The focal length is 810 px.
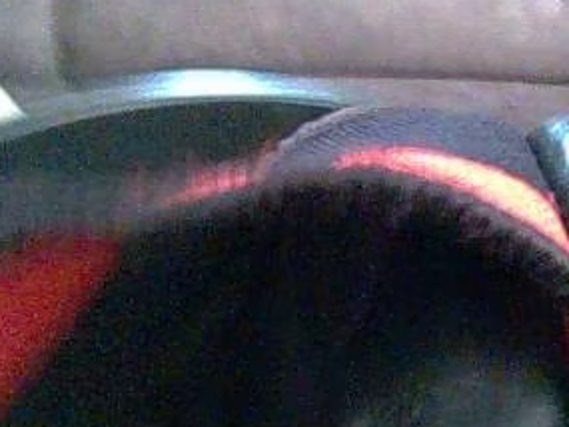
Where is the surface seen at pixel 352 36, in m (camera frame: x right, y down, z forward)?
(0.078, -0.199, 0.901)

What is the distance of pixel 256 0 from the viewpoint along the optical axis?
2.899ft

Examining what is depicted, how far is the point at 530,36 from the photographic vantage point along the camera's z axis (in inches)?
36.09

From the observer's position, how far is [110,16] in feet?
2.963

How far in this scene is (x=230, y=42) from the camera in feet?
2.964

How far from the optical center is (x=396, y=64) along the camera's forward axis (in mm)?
923

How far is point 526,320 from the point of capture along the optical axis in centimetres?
6.1

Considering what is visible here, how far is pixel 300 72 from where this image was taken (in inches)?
36.38

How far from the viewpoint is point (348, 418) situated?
6.2cm

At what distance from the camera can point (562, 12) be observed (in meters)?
0.912
